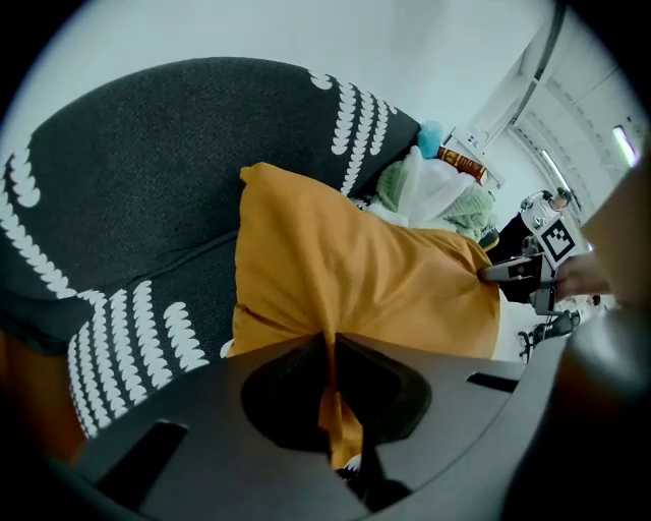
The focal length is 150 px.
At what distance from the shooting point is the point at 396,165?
0.435 m

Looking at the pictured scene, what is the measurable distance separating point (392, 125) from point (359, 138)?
5.62 inches

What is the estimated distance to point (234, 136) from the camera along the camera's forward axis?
0.161 metres

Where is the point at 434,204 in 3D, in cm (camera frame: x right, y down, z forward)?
(32.9, -17.7, 40.5)

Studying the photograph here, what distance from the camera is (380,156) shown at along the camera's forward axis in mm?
390

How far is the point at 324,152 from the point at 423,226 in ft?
1.211

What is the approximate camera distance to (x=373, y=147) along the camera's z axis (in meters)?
0.345

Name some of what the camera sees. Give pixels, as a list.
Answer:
- orange fabric [332, 356]

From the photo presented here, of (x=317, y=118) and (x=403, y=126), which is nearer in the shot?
(x=317, y=118)

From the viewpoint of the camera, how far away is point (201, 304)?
20.5 centimetres

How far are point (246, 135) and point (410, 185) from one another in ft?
1.481

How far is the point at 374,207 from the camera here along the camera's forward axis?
44.5 centimetres

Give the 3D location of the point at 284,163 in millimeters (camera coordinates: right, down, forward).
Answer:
(-80, -176, 244)

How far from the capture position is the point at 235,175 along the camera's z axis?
20.3cm

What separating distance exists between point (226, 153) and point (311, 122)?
15.4cm

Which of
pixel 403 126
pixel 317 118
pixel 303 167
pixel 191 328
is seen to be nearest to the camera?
pixel 191 328

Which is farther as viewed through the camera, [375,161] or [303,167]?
[375,161]

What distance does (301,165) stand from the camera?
26.9 cm
